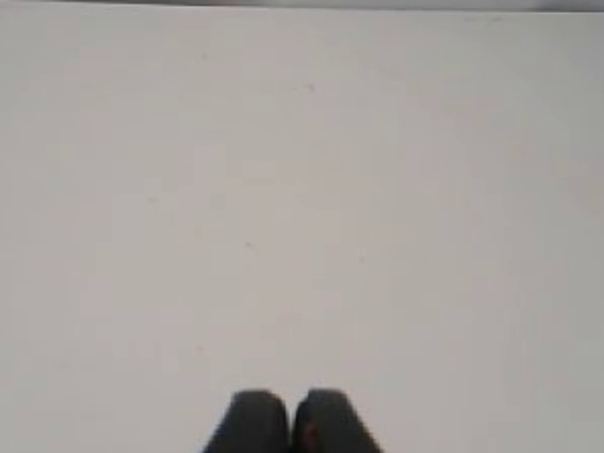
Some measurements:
Q1. Who's farther from the camera here, point (172, 23) or point (260, 294)? Reply in plain English.
A1. Point (172, 23), it's more distant.

Q2. what is distance between point (94, 111) and point (178, 145)
Reply in plain English.
A2. Straight line: 65 mm.

Q3. How far away does point (541, 327) sit from the point where this was shot? Reply in plain English.
A3. Close to 423 mm.

Q4. Would you say point (243, 94) or point (147, 311) is farther from the camera? Reply in plain English.
A4. Point (243, 94) lies farther out.

Q5. Now find how far point (243, 94) is from point (541, 327). Reply in plain English.
A5. Roughly 255 mm in a straight line.

